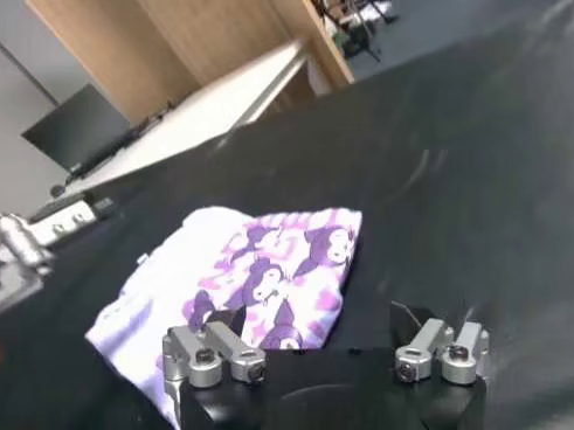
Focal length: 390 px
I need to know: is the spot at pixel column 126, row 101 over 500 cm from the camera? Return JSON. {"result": false}
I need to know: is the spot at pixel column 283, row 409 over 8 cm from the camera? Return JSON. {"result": true}
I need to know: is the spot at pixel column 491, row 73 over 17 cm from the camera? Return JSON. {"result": true}
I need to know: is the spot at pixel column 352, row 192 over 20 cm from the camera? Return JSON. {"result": true}
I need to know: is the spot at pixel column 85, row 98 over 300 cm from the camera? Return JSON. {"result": false}
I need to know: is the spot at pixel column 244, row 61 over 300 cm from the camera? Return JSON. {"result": false}
